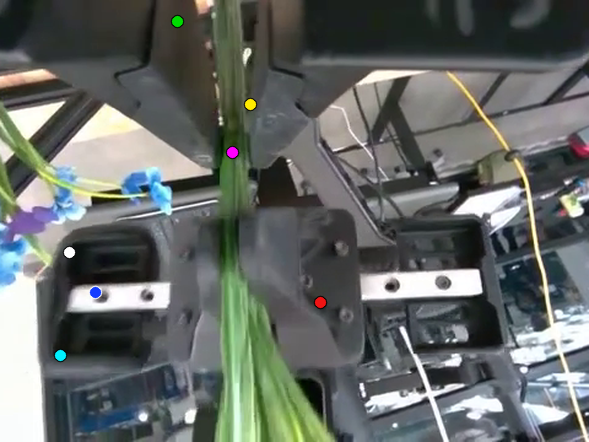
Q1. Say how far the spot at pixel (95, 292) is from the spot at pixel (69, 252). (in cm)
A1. 2.4 cm

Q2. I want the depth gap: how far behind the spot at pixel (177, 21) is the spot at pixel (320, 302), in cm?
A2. 7.5 cm

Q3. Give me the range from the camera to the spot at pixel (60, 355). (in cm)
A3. 16.0 cm

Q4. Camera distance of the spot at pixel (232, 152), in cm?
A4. 10.0 cm

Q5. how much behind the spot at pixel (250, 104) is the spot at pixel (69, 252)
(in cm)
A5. 9.3 cm

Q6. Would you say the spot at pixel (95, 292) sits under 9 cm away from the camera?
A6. no

